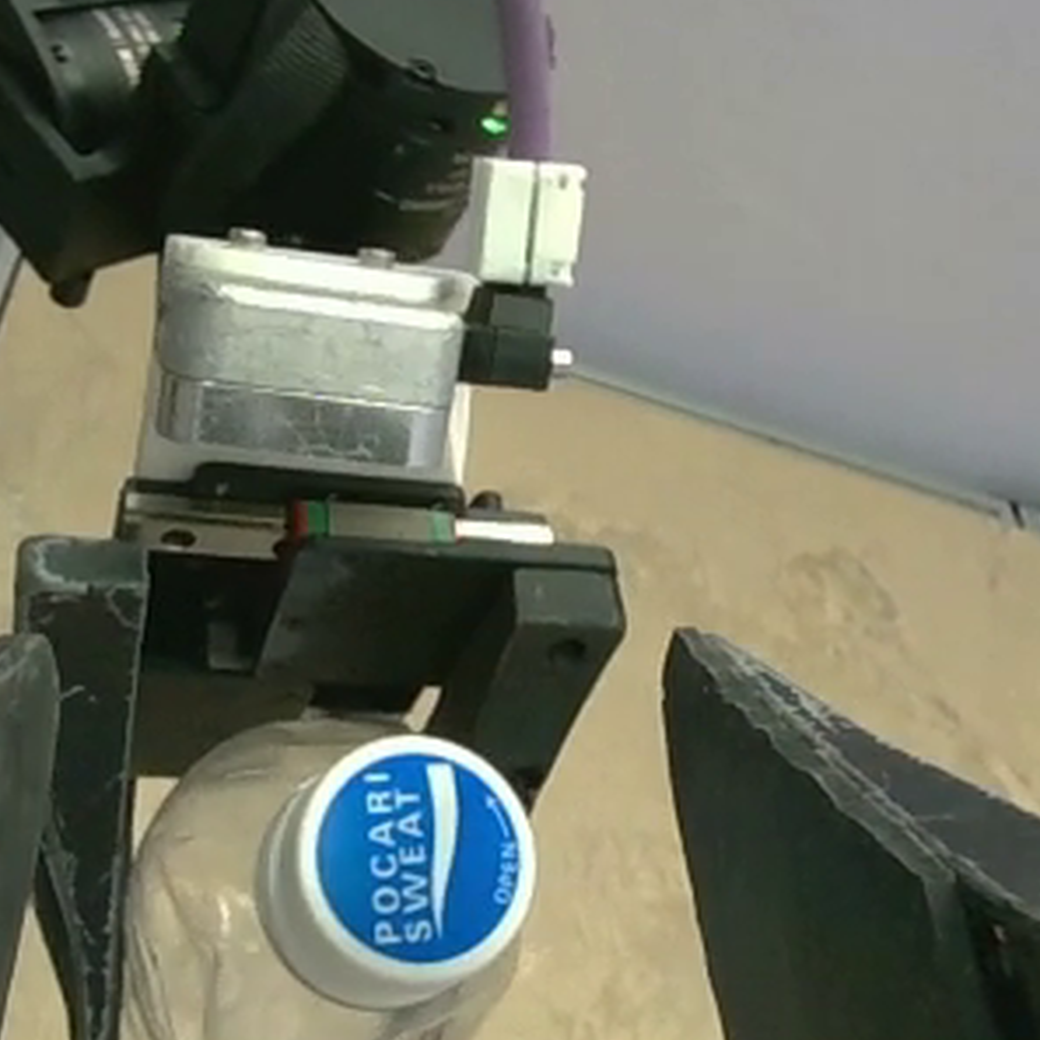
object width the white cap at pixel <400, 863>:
1.3 inches
